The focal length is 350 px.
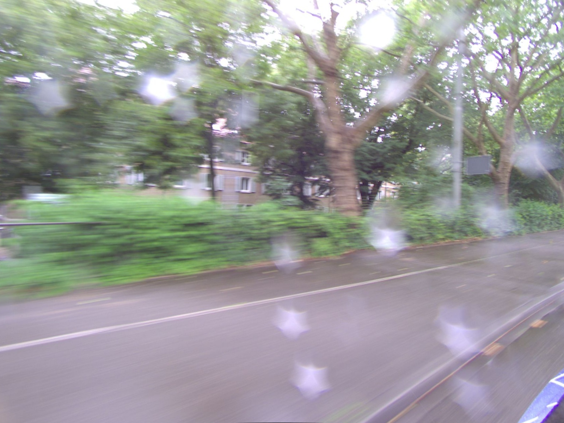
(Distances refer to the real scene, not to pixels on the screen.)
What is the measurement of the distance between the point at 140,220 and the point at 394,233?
806 cm

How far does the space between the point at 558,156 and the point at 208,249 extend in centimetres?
2965

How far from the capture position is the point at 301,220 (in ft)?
28.3

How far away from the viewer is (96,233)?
5927mm

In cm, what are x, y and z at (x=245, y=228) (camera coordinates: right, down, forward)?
(-79, 35, 764)

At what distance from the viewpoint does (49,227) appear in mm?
5873

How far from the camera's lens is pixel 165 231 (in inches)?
254

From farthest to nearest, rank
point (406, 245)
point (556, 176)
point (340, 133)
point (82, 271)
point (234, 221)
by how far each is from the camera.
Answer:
point (556, 176) > point (406, 245) > point (340, 133) > point (234, 221) > point (82, 271)

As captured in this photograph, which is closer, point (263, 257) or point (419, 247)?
point (263, 257)

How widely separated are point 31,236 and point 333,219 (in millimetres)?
6602

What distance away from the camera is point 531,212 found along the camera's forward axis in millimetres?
17836

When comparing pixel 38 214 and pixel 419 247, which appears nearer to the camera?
pixel 38 214

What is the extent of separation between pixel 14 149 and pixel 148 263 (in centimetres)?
1238

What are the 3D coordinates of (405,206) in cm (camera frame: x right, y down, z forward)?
(480, -19, 1359)

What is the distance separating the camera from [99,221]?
19.4 ft

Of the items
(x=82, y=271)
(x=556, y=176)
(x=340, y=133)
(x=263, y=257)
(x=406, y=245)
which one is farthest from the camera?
(x=556, y=176)

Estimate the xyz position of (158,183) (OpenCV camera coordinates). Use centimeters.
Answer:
(-861, -187, 2427)

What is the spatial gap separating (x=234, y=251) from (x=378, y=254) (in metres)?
4.13

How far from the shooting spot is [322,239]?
913cm

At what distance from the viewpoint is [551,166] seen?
2600 cm

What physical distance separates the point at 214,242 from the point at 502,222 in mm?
14991

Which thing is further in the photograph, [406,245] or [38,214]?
[406,245]

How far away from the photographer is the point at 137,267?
20.5ft
